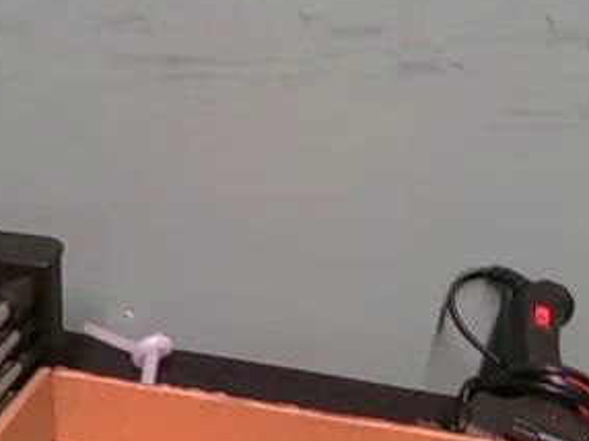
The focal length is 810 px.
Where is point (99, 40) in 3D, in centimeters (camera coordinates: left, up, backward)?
(10.0, 9.2, -41.4)

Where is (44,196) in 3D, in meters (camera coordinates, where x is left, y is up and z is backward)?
(0.142, 0.014, -0.448)

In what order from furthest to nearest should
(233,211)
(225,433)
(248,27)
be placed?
1. (233,211)
2. (248,27)
3. (225,433)

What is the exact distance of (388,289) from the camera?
16.95 inches

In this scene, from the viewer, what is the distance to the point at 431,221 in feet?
1.363

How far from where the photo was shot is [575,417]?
13.89 inches

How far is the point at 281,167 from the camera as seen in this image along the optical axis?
0.420m

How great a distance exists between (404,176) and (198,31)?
0.123 metres

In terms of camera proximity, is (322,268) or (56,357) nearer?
(56,357)

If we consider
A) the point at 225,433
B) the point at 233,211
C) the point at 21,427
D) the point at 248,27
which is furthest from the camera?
the point at 233,211

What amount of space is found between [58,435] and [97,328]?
0.376ft

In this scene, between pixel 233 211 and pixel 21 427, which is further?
pixel 233 211

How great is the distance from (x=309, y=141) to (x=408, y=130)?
0.155 feet

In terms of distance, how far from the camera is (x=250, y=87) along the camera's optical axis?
409mm

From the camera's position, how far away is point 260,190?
42.6 centimetres

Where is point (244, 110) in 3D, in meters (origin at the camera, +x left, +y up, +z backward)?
(0.026, 0.055, -0.413)

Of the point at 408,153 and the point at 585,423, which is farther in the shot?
the point at 408,153

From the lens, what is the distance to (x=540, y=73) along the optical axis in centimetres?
38.7

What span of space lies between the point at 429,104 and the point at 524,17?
53 mm

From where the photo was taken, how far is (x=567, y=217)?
404mm

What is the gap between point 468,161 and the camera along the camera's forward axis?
403 millimetres

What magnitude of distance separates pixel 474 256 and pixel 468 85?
8.4 cm

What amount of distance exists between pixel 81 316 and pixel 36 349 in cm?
12.0
